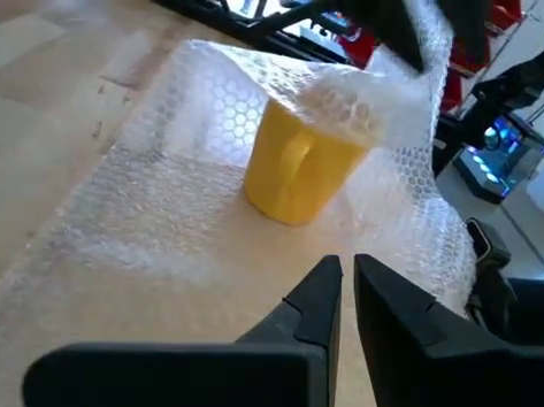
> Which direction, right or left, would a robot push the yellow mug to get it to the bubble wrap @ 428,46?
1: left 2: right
2
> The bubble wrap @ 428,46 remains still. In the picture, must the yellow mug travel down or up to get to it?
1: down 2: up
2
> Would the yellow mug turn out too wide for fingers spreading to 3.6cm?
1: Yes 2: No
1
